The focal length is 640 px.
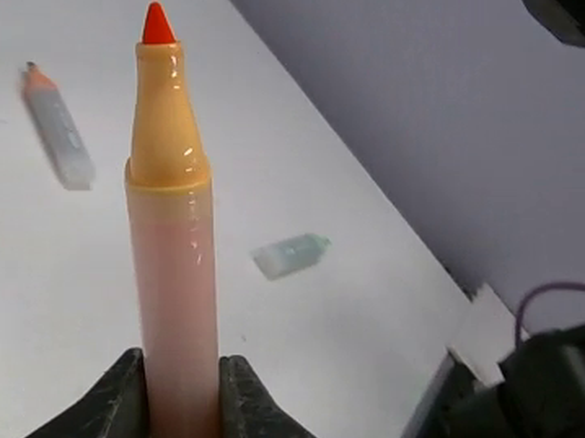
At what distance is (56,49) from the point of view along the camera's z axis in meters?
0.489

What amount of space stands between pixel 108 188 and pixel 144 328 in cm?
34.2

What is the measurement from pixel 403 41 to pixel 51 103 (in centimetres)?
46.8

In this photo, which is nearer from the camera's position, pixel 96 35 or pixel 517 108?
pixel 96 35

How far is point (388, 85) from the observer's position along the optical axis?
79.4cm

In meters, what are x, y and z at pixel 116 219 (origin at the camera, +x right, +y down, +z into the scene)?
(-0.119, 0.000, 0.422)

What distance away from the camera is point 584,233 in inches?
29.42

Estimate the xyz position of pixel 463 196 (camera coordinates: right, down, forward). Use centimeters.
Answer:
(19.9, -2.4, 78.9)

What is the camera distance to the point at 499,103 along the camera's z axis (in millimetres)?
750

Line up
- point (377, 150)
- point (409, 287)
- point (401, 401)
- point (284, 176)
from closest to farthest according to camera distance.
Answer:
point (401, 401), point (284, 176), point (409, 287), point (377, 150)

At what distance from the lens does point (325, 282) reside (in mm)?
559

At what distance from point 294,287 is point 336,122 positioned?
35.8cm

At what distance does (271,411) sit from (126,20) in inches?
21.68

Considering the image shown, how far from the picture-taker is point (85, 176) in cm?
41.7

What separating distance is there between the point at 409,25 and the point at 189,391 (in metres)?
0.716

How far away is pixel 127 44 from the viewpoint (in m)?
0.565

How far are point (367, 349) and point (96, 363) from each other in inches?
10.52

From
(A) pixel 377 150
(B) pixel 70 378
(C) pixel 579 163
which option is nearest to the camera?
(B) pixel 70 378

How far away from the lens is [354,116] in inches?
32.26

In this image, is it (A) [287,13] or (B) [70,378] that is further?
(A) [287,13]

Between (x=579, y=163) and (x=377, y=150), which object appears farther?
(x=377, y=150)

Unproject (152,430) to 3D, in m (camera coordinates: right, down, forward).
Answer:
(-0.021, 0.032, 0.093)

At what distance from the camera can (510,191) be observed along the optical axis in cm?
76.7
